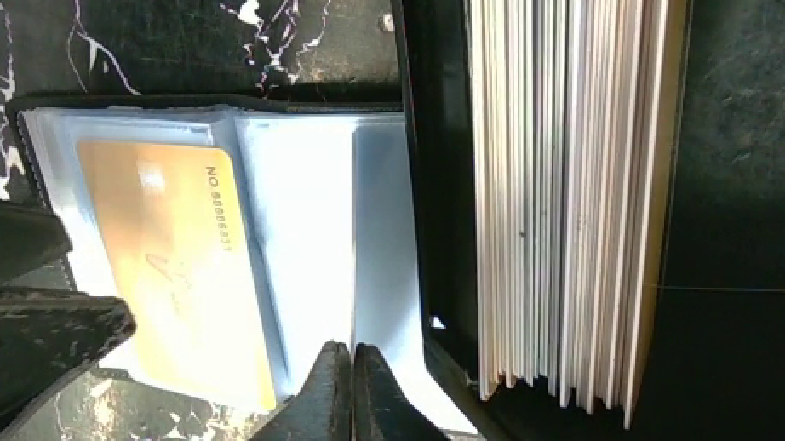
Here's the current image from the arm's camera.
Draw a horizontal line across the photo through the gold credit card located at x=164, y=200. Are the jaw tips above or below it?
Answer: Below.
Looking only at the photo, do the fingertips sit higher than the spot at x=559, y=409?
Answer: Yes.
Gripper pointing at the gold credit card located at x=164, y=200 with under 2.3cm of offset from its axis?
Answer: No.
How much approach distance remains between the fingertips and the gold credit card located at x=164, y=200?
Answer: 5.5cm.
